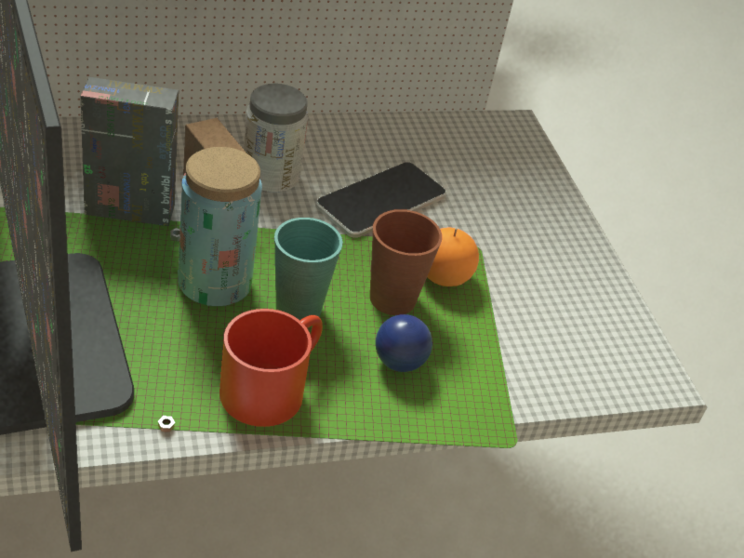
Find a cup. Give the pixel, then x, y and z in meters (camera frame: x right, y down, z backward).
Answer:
(397, 268), at (0.026, -0.011, -1.107)

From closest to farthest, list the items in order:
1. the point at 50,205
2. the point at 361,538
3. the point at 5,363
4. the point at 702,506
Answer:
1. the point at 50,205
2. the point at 5,363
3. the point at 361,538
4. the point at 702,506

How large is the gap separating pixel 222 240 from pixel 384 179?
1.026 feet

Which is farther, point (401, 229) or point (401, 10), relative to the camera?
point (401, 10)

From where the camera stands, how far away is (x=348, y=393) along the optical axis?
1071 millimetres

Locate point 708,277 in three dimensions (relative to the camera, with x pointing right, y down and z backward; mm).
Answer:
(771, -3, -2525)

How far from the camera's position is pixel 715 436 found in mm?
2161

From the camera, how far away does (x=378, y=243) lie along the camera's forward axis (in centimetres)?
110.0

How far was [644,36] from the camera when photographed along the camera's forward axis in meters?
3.339

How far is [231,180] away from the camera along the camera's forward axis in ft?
3.411

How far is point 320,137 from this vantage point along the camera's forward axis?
138.1 cm

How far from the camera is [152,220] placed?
3.960 feet

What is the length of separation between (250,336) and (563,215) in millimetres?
471

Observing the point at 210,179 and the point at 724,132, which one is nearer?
the point at 210,179

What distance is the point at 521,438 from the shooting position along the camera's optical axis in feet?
3.584

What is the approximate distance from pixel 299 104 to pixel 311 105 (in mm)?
385

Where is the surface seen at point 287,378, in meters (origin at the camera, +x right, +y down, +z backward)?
(-0.076, 0.090, -0.990)

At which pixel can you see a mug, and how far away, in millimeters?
(266, 350), 1066 millimeters

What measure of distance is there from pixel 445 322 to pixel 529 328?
9.2 cm
